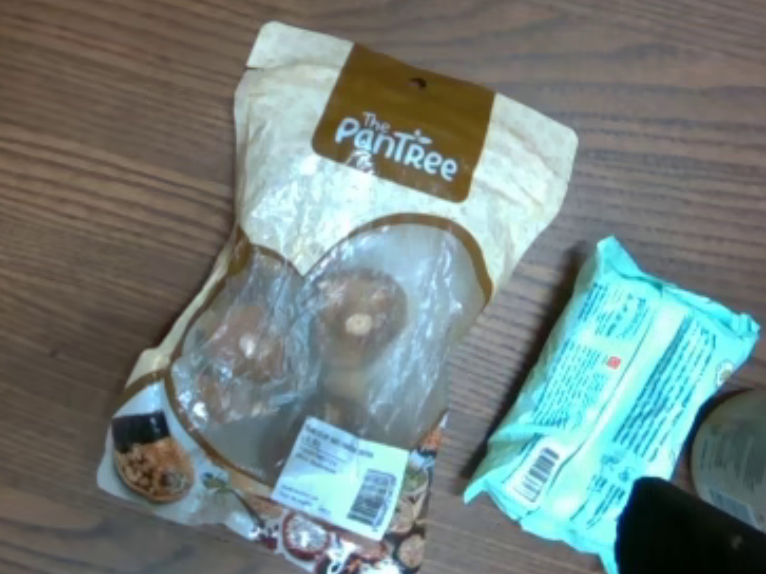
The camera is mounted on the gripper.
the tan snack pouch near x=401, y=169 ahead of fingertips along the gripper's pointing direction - 20 cm.
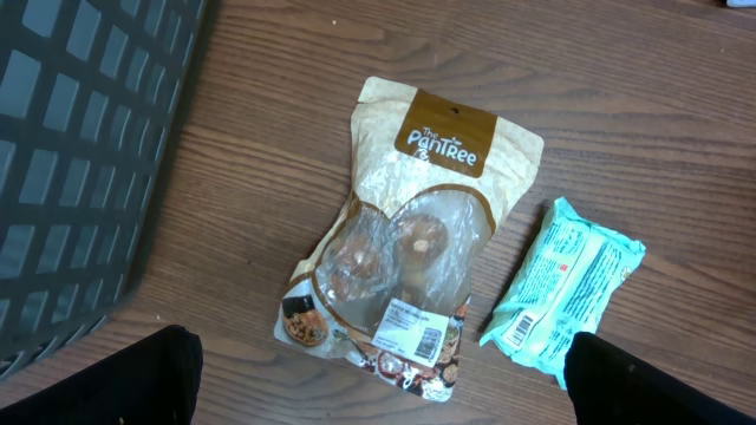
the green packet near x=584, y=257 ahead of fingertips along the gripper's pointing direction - 17 cm.
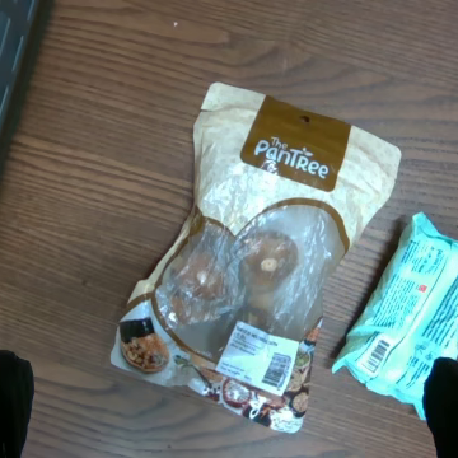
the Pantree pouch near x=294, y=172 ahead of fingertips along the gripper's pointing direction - 20 cm.
